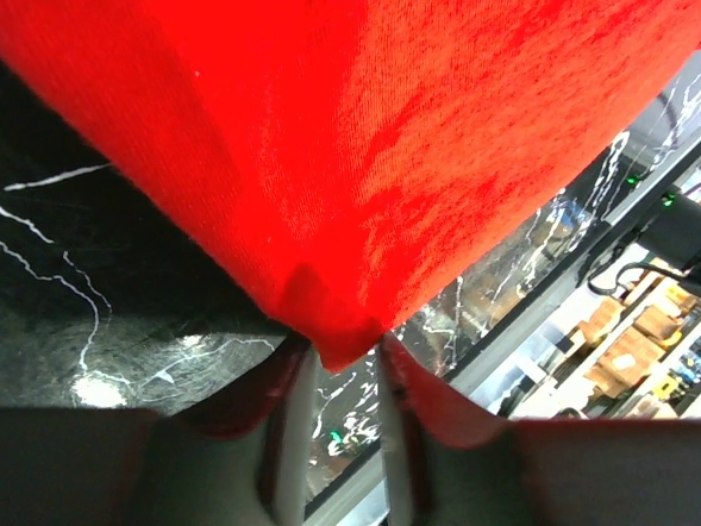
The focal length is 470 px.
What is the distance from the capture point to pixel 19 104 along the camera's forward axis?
2.32 inches

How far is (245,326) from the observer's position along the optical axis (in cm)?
12.7

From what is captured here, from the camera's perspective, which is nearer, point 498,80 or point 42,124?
point 42,124

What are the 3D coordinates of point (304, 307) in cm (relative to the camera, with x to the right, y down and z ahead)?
(-1.2, 1.1, 11.5)

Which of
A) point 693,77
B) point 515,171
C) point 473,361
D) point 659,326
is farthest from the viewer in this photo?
point 659,326

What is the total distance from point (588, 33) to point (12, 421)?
140 mm

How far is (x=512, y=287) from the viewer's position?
321mm

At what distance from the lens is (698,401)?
316.3 centimetres

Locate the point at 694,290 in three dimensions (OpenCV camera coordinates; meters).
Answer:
(0.326, 0.027, 0.435)

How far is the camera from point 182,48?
0.211 ft

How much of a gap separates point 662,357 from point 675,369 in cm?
11.0

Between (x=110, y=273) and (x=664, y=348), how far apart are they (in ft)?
13.264

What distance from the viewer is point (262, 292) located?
4.17 inches

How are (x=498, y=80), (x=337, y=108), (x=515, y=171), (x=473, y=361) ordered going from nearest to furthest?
(x=337, y=108), (x=498, y=80), (x=515, y=171), (x=473, y=361)

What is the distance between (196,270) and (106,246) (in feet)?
0.072

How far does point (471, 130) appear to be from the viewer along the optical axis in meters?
0.117

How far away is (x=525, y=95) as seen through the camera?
120mm

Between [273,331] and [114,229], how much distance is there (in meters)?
0.067

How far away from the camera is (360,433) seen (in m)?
0.297

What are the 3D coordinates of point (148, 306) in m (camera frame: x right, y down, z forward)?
(-0.043, 0.009, 0.097)

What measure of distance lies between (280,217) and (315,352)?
46 mm

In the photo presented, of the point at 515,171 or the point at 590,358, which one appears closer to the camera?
the point at 515,171

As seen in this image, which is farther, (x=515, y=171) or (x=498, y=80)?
(x=515, y=171)
